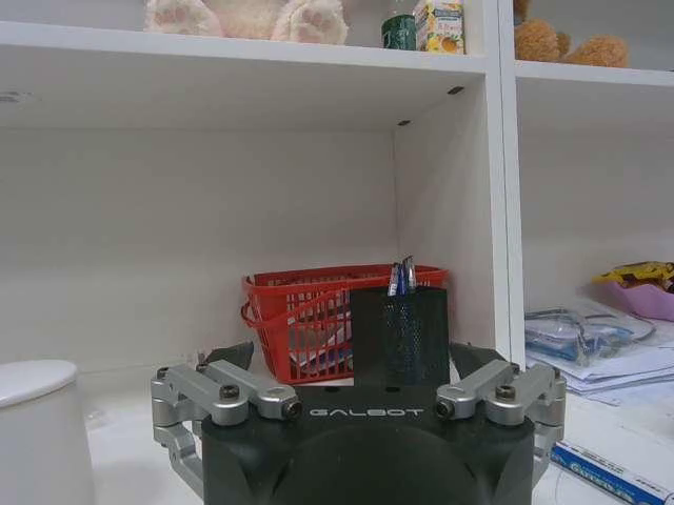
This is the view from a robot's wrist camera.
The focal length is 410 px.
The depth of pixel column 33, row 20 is 52.1 centimetres.
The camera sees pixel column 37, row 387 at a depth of 21.9 centimetres.
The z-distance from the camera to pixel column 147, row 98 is 44.4 centimetres.
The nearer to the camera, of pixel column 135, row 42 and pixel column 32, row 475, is pixel column 32, row 475.
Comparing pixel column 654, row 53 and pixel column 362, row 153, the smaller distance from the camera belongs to pixel column 362, row 153.
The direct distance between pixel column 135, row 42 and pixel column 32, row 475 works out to 31.6 centimetres.
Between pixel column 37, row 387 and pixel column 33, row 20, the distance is 52.7 centimetres.
